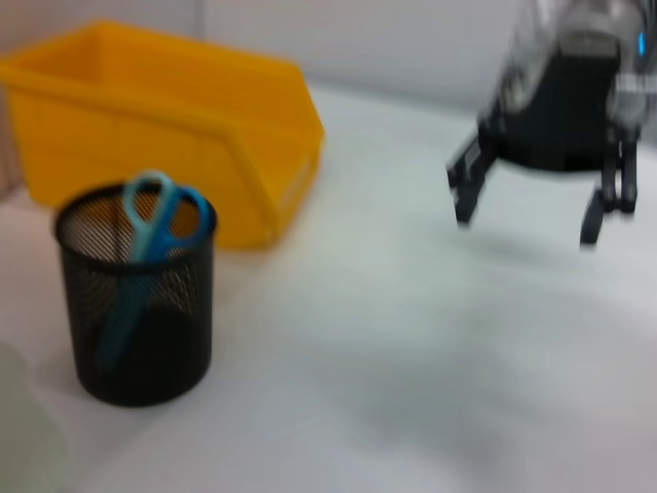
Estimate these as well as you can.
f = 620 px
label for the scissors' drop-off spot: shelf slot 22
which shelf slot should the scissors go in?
they should go in shelf slot 22.
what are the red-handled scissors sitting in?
the handles are blue; a black mesh cup
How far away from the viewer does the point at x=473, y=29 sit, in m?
0.770 m.
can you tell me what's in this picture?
a blurry view of a white surface with a yellow-orange plastic bin, a black mesh cup holding blue scissors, and a black robot gripper at the top right.
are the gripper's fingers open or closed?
they're open, with a clear gap between them.
